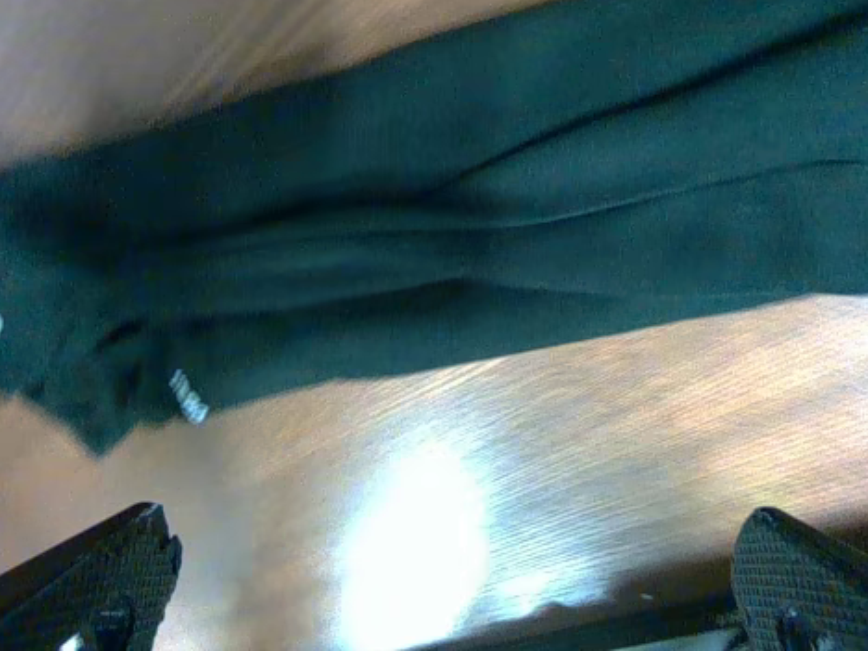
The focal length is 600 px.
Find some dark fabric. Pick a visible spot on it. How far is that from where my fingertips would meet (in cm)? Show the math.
Where the fingertips would meet: pixel (453, 536), depth ≈ 9.5 cm
Dark fabric: pixel (648, 156), depth ≈ 22.1 cm
Forward = object depth - fingertip depth = 22.1 - 9.5 = 12.6 cm
Right of the fingertips ≈ 7.1 cm
Down from the fingertips ≈ -9.3 cm
Total distance = √(forward² + right² + down²) = √(12.6² + 7.1² + (-9.3)²) = 17.2 cm
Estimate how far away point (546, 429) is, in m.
0.287
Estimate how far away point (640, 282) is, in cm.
23.4
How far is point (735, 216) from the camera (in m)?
0.219
